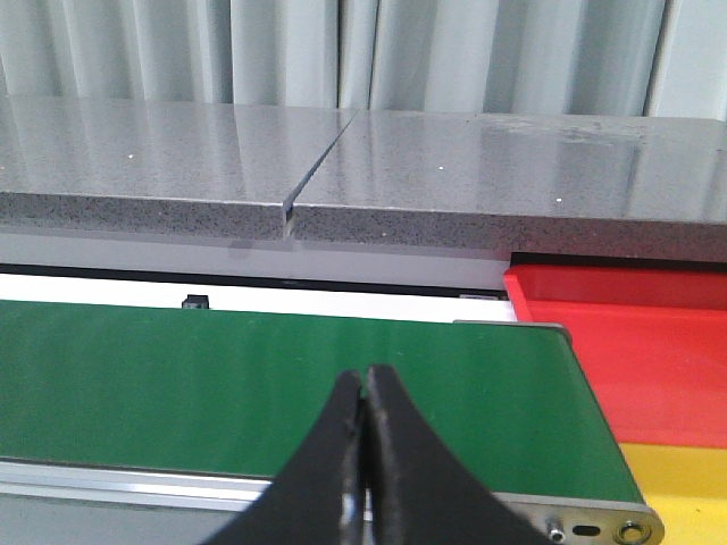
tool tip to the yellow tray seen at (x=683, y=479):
31 centimeters.
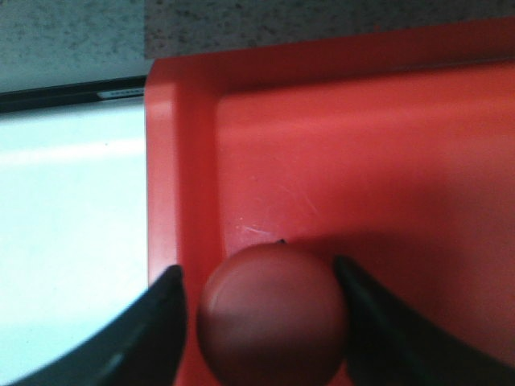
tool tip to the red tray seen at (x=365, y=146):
10 centimeters.
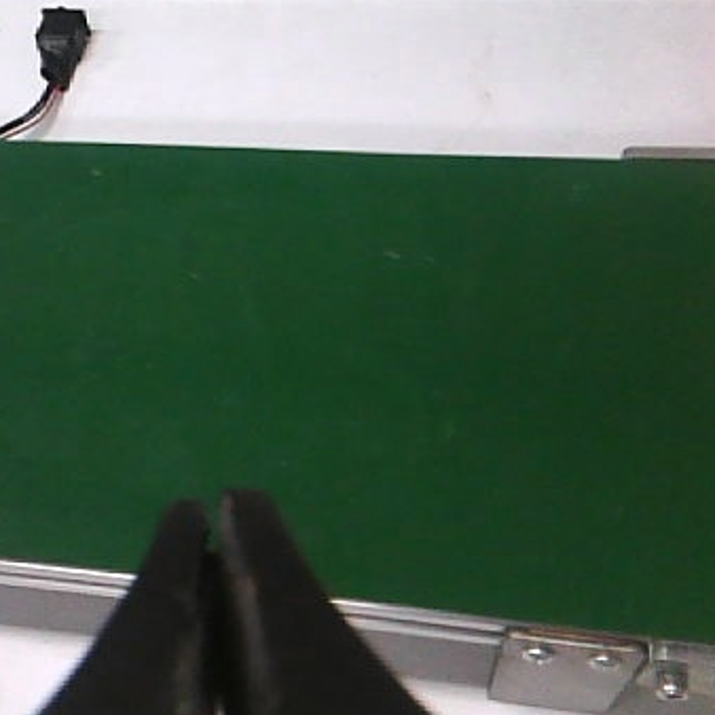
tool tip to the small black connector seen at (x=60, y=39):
40 centimeters.
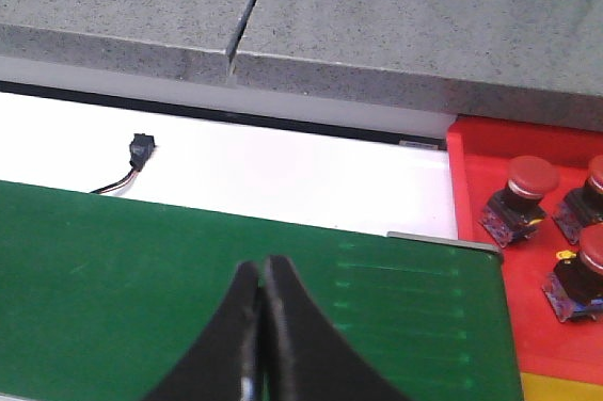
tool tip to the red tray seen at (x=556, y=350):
36 centimeters.
